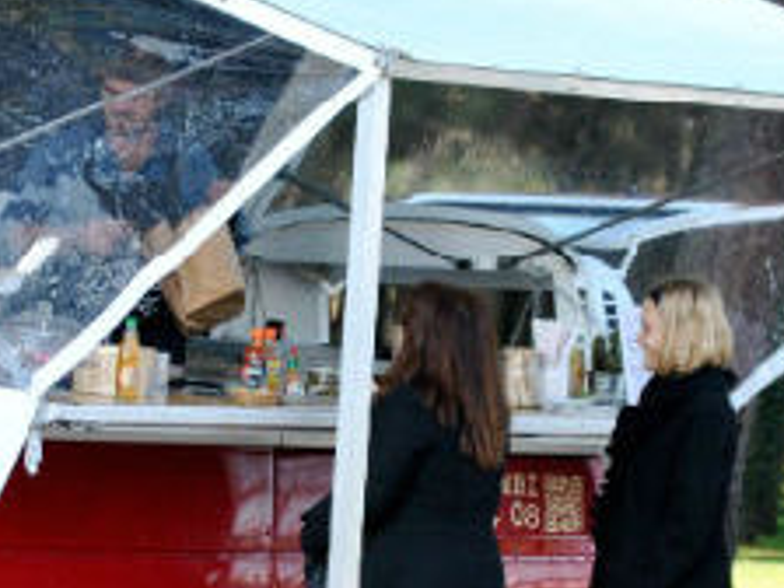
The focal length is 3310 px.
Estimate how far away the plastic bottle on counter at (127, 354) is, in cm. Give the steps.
Edge pixels: (130, 318), (128, 401)
Real size ≈ 26.6 cm
Apparent size = √((130 - 128)² + (401 - 318)²) = 83 px
Distance = focal length × real size / apparent size = 3310 × 26.6 / 83 = 1060.8 cm
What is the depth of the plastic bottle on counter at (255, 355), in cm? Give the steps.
Edge pixels: (254, 327), (254, 392)
Real size ≈ 21.5 cm
Apparent size = 392 - 327 = 65 px
Distance = focal length × real size / apparent size = 3310 × 21.5 / 65 = 1094.8 cm
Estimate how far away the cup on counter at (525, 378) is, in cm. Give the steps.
Edge pixels: (520, 346), (525, 410)
Real size ≈ 23.3 cm
Apparent size = √((525 - 520)² + (410 - 346)²) = 64 px
Distance = focal length × real size / apparent size = 3310 × 23.3 / 64 = 1205.0 cm
